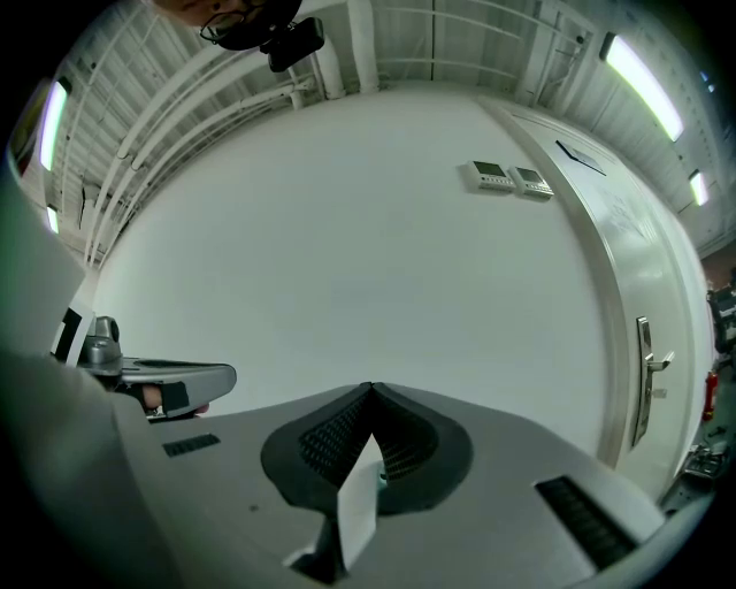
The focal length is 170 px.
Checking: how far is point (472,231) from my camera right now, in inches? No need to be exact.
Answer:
10 inches
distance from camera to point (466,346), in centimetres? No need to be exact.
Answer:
21 centimetres
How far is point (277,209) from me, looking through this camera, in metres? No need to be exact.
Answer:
0.33 metres
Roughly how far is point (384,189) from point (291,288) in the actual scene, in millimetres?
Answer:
251 millimetres
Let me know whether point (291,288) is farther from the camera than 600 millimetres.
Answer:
no
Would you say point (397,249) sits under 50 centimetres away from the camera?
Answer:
yes
